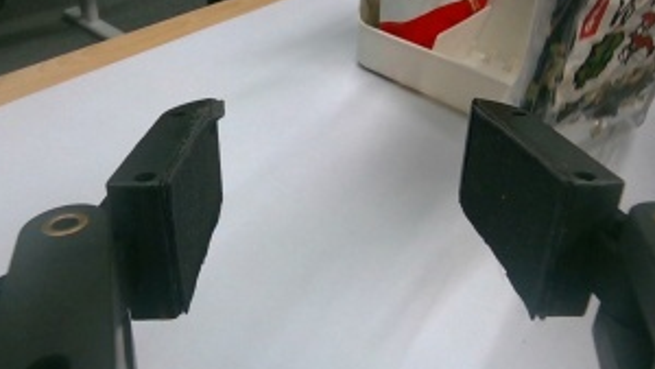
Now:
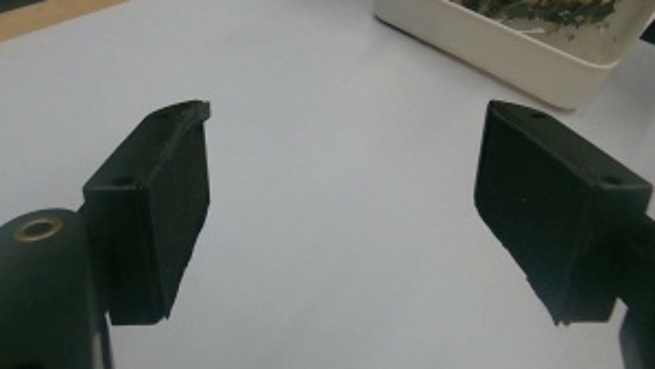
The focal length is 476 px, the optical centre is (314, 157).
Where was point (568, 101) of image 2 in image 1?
hidden
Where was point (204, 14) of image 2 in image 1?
[198, 68]
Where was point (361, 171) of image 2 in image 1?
[349, 216]
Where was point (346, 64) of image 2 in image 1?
[333, 111]
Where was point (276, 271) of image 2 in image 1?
[270, 317]
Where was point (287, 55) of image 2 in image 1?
[277, 105]
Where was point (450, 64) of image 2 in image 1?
[433, 107]
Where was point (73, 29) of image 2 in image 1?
[74, 88]
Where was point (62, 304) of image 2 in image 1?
on the gripper
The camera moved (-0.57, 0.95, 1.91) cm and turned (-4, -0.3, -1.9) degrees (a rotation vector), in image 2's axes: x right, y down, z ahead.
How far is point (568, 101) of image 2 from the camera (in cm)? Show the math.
Same point in image 1: hidden, so can't triangulate
Depth by eye ≈ 39.0 cm
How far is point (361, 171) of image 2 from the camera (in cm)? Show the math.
Same point in image 1: (349, 216)
Lens distortion: small
With the camera's turn undone = (349, 216) rotated by (4, 0.3, 1.9) degrees = (350, 184)
Parallax in y = 184 - 171 = 13 px
Pixels from centre = 184 - 157 = 27 px
Depth = (focal length · move down - pixels from centre · move ahead) / parallax = (476 · 0.95 - 27 · 1.91) / 13 = (452.2 - 51.57) / 13 = 400.63 / 13 = 30.8 cm
